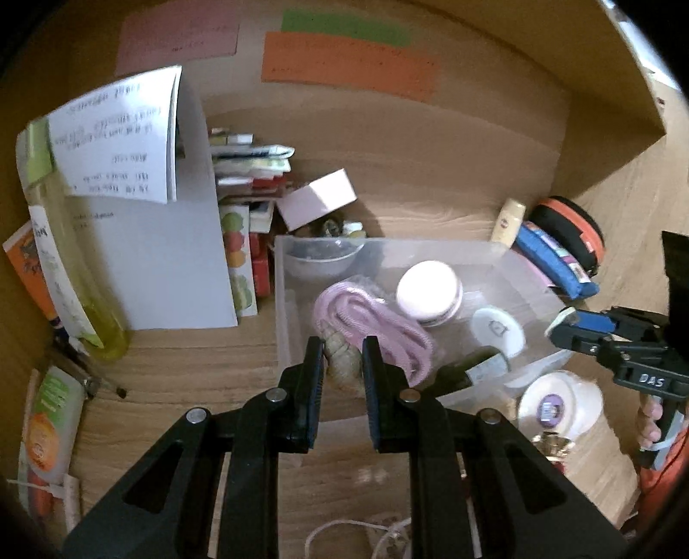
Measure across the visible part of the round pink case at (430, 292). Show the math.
Real size ≈ 5.8 cm
Edge pixels: (408, 315), (453, 270)
Size in the image = √((453 - 408)² + (315 - 270)²) = 64 px
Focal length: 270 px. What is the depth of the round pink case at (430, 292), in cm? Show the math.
Depth = focal length · real size / size in the image = 270 · 5.8 / 64 = 24.5 cm
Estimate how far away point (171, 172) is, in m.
0.100
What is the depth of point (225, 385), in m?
0.182
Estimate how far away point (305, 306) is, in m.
0.258
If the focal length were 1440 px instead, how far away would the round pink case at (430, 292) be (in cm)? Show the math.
Depth = focal length · real size / size in the image = 1440 · 5.8 / 64 = 130.5 cm
